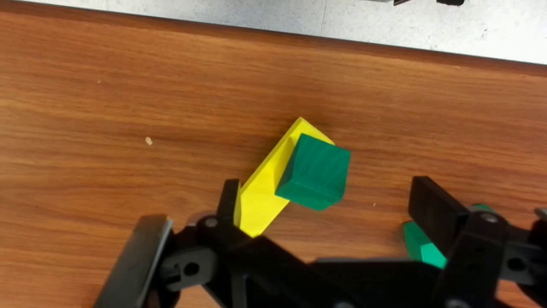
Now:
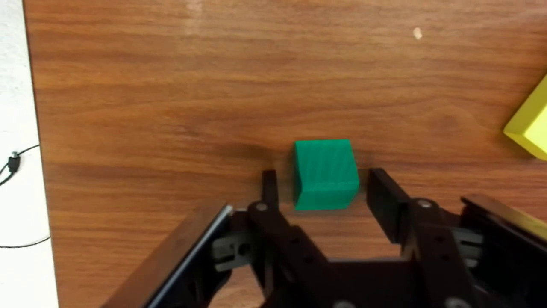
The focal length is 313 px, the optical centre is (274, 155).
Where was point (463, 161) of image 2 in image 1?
hidden
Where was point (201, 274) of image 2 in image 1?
on the gripper
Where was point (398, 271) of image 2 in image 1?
on the gripper
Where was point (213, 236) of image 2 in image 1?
on the gripper
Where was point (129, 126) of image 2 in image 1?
out of view
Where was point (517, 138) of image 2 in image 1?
hidden
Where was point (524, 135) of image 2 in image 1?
hidden
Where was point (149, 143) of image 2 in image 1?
out of view
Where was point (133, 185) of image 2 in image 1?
out of view
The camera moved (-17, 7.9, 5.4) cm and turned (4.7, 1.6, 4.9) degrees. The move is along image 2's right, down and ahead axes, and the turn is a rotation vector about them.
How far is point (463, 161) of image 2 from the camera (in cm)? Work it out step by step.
Same point in image 1: hidden, so can't triangulate
Estimated depth ≈ 18.2 cm
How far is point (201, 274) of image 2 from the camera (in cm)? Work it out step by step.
Same point in image 1: it moves with the camera, so can't triangulate
Estimated depth ≈ 9.9 cm
